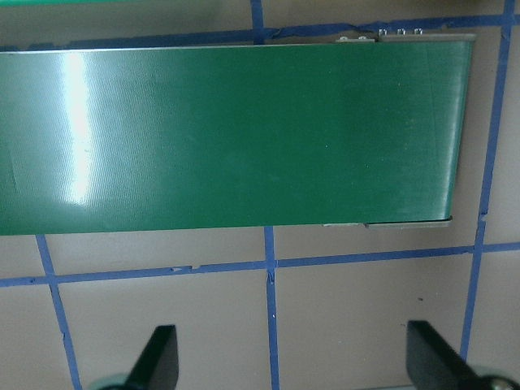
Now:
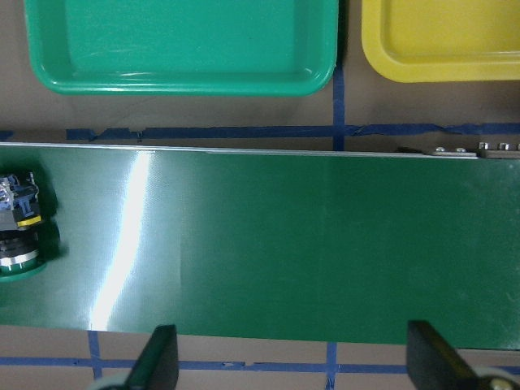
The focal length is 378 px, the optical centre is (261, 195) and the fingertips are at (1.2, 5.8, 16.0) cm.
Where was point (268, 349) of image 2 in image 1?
[212, 251]
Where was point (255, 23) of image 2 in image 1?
out of view
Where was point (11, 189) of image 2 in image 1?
out of view
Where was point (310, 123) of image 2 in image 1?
[231, 27]
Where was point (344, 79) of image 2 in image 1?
out of view
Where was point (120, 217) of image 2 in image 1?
[67, 122]
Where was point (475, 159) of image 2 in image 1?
[372, 44]
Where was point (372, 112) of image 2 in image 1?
[289, 13]
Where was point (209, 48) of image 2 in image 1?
out of view
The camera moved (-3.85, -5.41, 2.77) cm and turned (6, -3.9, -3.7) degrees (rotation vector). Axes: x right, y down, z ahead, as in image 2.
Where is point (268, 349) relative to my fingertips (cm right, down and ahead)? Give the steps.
Match in image 1: (212, 251)
Lens distortion: small
Without the rotation = (212, 251) rotated by (-6, 3.9, 3.7) degrees = (232, 289)
Shift in y = 289 - 349 = -60 px
Pixels from centre = 289 - 195 = 94 px
Depth = (focal length * move down - pixels from centre * move ahead) / shift = (378 * (-5.41) - 94 * 2.77) / (-60) = (-2044.98 - 260.38) / (-60) = -2305.36 / (-60) = 38.4 cm
Right of the camera = (x - centre x) * depth / focal length = (268 - 261) * 38.4 / 378 = 0.7 cm
Down from the camera = (y - centre y) * depth / focal length = (349 - 195) * 38.4 / 378 = 15.6 cm
Offset = (right, down, depth) - fingertips = (0.7, 15.6, 38.4) - (1.2, 5.8, 16.0) = (-0.5, 9.8, 22.4) cm
Between the fingers? no
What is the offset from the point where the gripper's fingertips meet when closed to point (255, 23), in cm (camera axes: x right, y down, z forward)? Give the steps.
Match in image 1: out of view, so can't triangulate
Estimated depth: about 31.9 cm
Right of the camera = (x - centre x) * depth / focal length = (255 - 261) * 31.9 / 378 = -0.5 cm
Down from the camera = (y - centre y) * depth / focal length = (23 - 195) * 31.9 / 378 = -14.5 cm
Offset = (right, down, depth) - fingertips = (-0.5, -14.5, 31.9) - (1.2, 5.8, 16.0) = (-1.7, -20.3, 15.9) cm
Between the fingers? no
